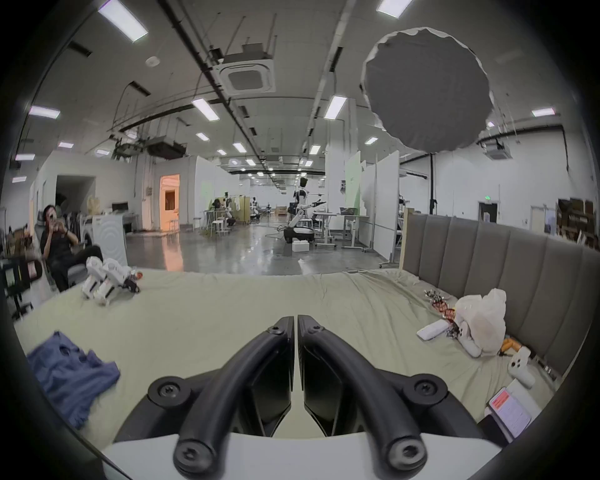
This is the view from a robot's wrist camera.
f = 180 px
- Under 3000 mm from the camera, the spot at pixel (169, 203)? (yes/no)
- No
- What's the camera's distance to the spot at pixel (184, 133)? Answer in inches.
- About 205.6 in.
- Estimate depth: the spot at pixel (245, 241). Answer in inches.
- Close to 168.9 in.
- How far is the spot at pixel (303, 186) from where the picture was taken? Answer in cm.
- Estimated at 402.1 cm.
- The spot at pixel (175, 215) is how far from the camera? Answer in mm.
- Its depth is about 5891 mm.
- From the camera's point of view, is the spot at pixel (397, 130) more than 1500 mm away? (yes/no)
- No
